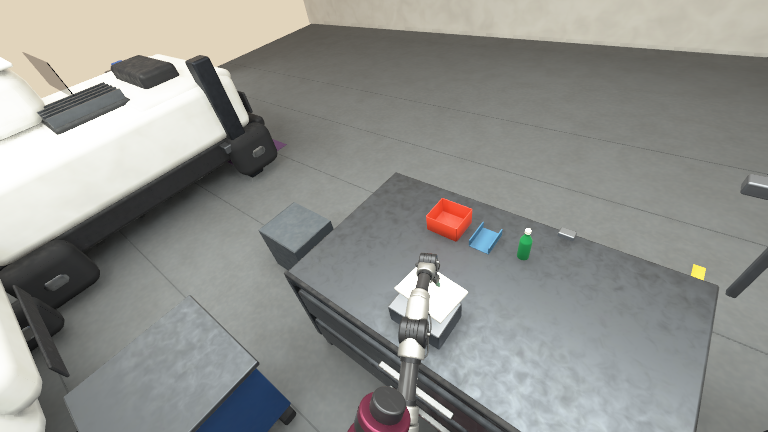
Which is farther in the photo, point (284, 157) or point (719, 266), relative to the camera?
point (284, 157)

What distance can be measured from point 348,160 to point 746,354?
408.6 cm

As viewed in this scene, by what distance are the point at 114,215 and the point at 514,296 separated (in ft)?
13.179

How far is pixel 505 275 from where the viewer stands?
6.144 feet

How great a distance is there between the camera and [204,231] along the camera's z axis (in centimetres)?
398.3

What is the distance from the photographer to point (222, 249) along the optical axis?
12.205ft

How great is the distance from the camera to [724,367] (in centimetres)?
222.0

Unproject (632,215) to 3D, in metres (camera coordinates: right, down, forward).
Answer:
(2.363, -0.005, 3.222)

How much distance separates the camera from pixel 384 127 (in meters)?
5.093

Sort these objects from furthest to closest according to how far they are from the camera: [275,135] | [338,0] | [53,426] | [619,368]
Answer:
[338,0] → [275,135] → [53,426] → [619,368]

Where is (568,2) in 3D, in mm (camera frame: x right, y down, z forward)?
(3241, -3750, 5953)

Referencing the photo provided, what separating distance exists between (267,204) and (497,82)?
415.3cm

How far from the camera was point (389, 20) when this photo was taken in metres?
8.403

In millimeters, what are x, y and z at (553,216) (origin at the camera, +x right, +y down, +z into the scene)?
(1679, 5, 3358)

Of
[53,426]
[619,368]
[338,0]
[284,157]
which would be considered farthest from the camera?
[338,0]

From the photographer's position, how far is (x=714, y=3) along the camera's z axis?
4.901 meters

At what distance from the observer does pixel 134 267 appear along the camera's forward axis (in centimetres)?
372.2

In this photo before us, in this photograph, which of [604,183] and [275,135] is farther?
[275,135]

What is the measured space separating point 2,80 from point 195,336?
3.502 m

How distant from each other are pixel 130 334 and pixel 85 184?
59.52 inches

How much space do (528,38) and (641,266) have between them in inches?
251.22

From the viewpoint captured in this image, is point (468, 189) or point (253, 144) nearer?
point (468, 189)

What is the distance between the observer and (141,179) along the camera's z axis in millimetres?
3642
